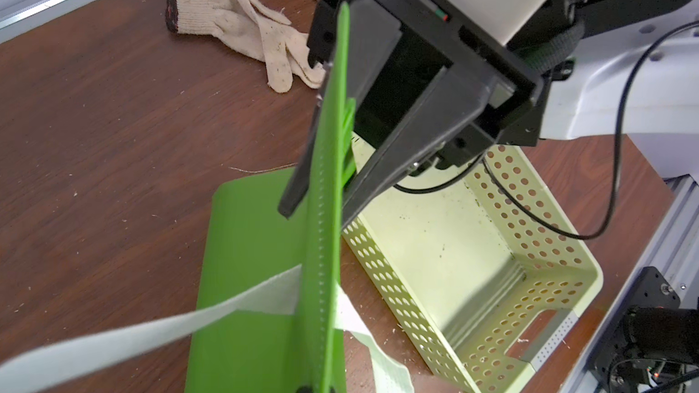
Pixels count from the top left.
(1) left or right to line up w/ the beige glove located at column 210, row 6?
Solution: Left for the beige glove located at column 210, row 6.
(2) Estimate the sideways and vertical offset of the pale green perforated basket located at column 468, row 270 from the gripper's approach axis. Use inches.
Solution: The gripper should go 8.3 inches to the right and 5.9 inches down.
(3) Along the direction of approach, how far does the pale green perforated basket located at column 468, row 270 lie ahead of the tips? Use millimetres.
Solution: Looks like 262 millimetres.
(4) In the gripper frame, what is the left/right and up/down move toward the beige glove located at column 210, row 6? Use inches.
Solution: To line the gripper up with the beige glove located at column 210, row 6 in its own frame, it should move 4.6 inches to the left and 5.2 inches up.
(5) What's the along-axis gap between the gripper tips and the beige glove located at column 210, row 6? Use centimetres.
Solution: The beige glove located at column 210, row 6: 38.0 centimetres.
